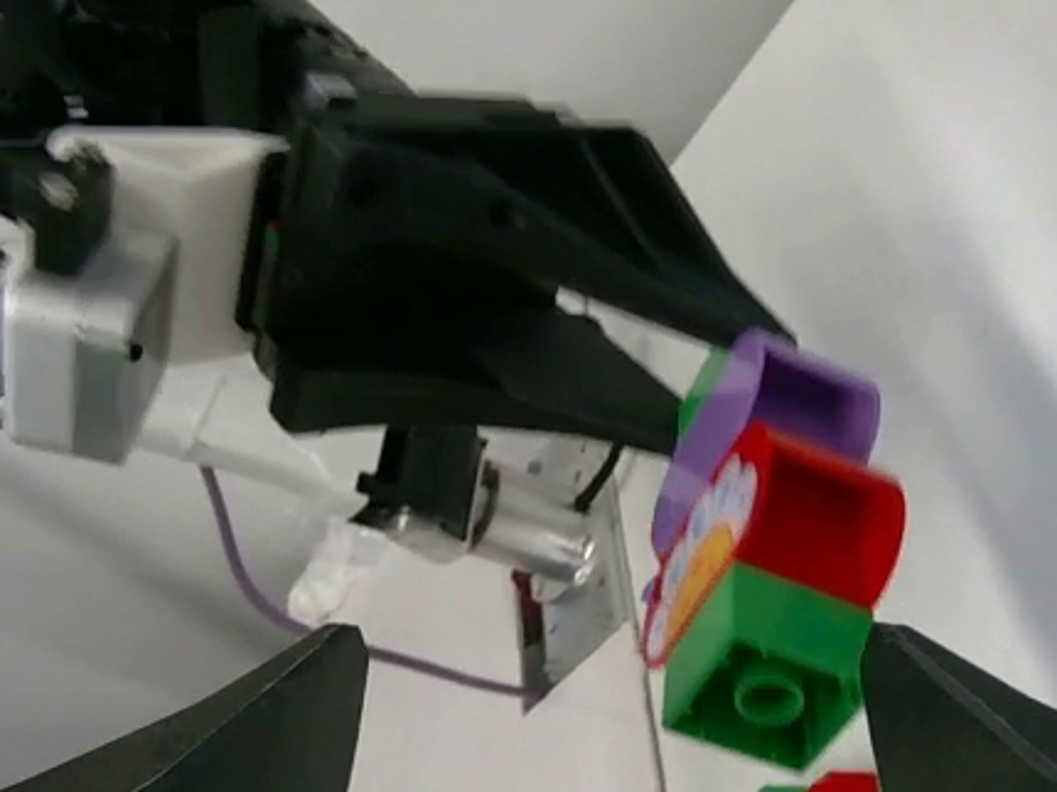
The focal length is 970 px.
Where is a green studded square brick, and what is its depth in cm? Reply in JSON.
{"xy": [765, 665], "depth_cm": 18.7}
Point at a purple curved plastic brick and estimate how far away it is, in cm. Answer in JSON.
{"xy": [770, 382], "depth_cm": 22.7}
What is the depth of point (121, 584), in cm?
125.2
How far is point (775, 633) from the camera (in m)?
0.18
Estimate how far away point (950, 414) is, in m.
0.44
